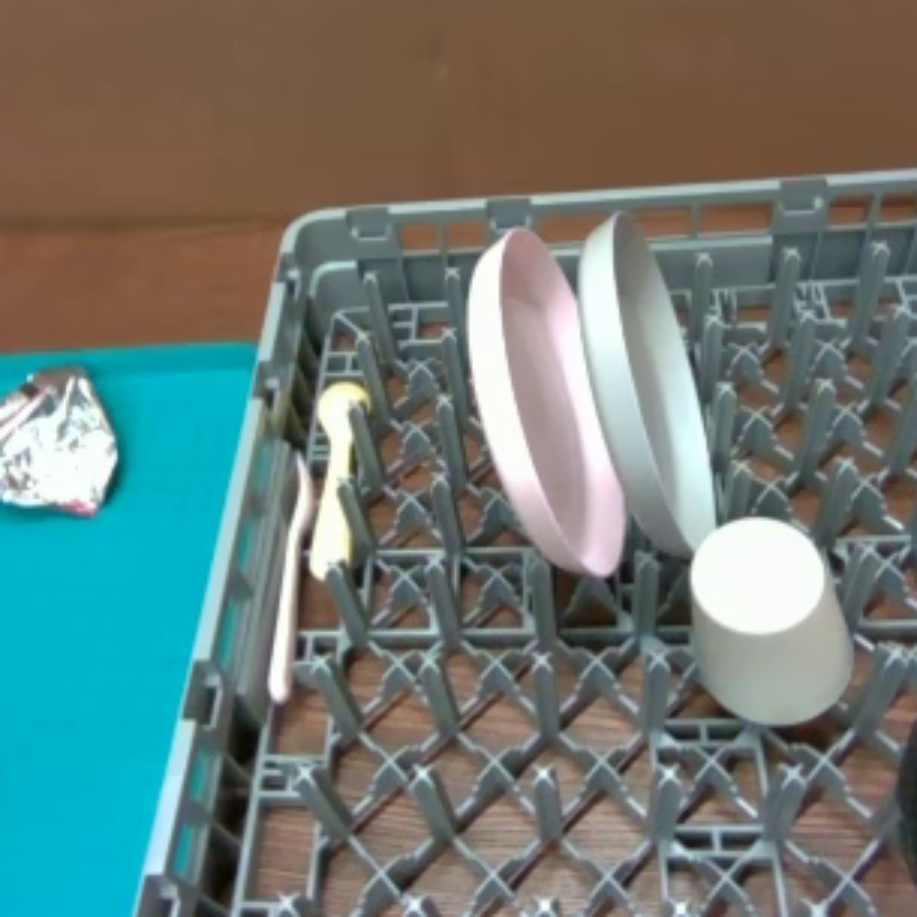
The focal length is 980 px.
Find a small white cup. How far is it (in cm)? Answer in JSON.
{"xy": [768, 623], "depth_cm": 41.4}
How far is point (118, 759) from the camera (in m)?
0.54
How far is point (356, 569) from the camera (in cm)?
57.4
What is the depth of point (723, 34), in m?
0.66
